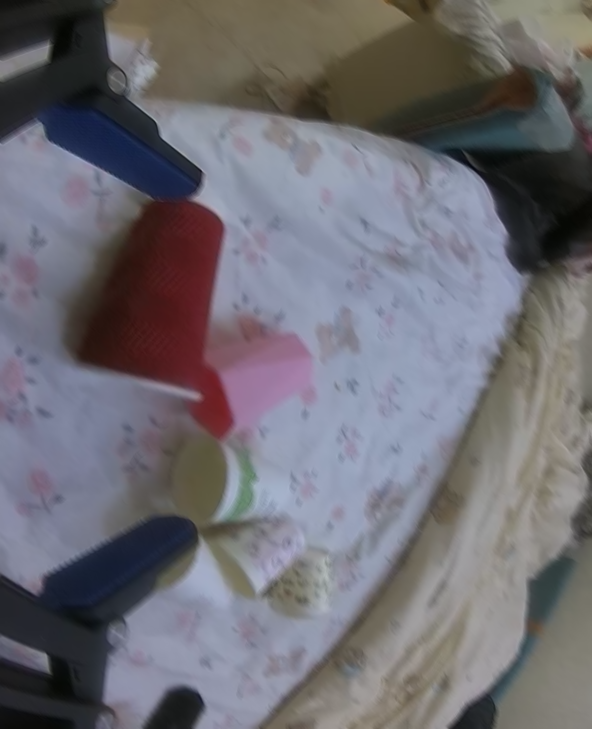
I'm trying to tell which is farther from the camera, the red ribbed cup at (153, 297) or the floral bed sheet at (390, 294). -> That's the floral bed sheet.
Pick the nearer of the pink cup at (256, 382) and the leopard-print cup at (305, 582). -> The pink cup, it seems.
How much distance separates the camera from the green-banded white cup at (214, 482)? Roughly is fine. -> Its depth is about 259 millimeters.
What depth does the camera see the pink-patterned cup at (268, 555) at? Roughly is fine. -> Looks like 289 millimeters.
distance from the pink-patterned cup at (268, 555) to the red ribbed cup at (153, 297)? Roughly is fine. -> Approximately 227 millimeters.
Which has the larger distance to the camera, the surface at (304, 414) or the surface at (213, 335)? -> the surface at (304, 414)
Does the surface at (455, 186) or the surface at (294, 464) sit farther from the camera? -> My answer is the surface at (455, 186).
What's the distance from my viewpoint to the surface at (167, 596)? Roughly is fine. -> Close to 233 millimeters.
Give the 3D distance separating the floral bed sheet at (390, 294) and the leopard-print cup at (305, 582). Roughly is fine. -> Around 340 millimeters, point to point.
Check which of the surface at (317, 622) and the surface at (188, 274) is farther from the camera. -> That would be the surface at (317, 622).
